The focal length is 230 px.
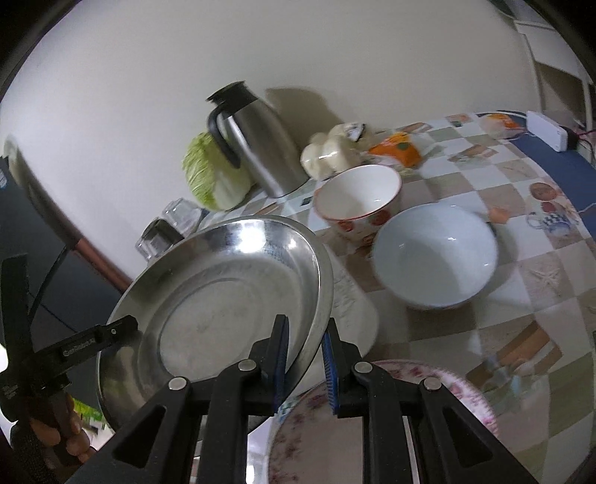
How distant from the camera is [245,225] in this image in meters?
0.223

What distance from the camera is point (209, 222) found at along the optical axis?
2.013 feet

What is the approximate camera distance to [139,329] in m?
0.196

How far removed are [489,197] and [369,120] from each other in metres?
0.357

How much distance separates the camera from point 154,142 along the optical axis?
553 mm

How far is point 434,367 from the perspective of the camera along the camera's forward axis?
13.5cm

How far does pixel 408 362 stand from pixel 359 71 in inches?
21.67

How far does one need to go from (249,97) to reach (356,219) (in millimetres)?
354

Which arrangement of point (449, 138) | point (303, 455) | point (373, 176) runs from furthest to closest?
point (449, 138) → point (373, 176) → point (303, 455)

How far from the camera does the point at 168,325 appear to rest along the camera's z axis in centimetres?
20.7

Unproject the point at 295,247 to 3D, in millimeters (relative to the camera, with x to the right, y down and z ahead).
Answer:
(-5, -12, 184)

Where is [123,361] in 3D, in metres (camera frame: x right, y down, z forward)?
(-0.178, 0.098, 0.160)

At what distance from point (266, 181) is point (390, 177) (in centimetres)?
29.5

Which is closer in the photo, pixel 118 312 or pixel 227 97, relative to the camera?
pixel 118 312

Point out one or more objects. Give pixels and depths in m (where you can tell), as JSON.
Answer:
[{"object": "white bowl", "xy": [436, 257], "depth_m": 0.206}, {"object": "steel basin", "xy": [224, 298], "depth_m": 0.210}, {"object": "strawberry-patterned bowl", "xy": [358, 201], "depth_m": 0.316}, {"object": "white square plate", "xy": [354, 309], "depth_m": 0.204}, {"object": "white power adapter", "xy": [544, 130]}, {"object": "floral plate", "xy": [329, 443], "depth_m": 0.149}]

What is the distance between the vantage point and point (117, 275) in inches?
48.65

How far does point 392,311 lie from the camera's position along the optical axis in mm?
212

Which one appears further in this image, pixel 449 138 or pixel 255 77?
pixel 255 77
